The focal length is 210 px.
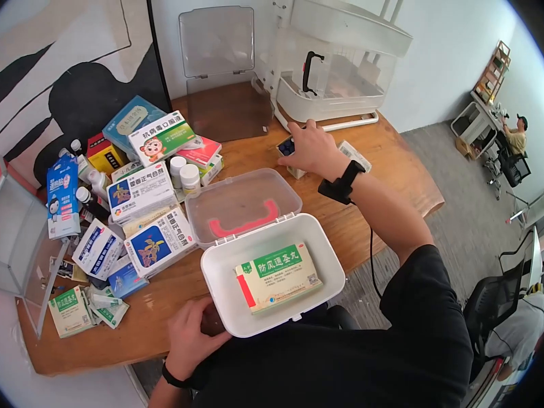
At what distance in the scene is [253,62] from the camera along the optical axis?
0.563 m

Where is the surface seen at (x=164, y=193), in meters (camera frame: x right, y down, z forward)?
(-0.214, -0.020, 0.379)

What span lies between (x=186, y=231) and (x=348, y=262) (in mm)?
352

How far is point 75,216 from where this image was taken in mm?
292

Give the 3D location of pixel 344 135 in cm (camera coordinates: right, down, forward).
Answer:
(25.3, -23.3, 66.3)

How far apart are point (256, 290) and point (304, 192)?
0.271 m

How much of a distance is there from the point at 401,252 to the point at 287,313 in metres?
0.248

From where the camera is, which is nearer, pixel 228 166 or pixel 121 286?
pixel 121 286

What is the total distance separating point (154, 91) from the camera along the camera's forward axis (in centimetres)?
47.2

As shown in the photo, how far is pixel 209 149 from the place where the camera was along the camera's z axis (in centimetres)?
46.7

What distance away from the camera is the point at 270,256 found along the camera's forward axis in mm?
396

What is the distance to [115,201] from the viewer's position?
0.342m

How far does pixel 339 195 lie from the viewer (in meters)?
0.383

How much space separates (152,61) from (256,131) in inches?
14.63

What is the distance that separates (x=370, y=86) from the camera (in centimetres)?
71.8

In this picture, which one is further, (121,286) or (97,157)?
(97,157)

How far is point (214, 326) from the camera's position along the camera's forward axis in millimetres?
340

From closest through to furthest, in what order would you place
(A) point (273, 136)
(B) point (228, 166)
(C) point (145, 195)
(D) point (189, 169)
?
(C) point (145, 195) → (D) point (189, 169) → (B) point (228, 166) → (A) point (273, 136)

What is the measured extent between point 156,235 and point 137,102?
0.349 m

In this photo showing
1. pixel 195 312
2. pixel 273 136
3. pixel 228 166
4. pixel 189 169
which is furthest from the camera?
pixel 273 136

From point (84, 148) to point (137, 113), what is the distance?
0.224 metres

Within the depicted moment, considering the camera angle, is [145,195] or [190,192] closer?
[145,195]

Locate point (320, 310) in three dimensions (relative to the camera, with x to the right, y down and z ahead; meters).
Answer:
(0.143, 0.305, 0.535)
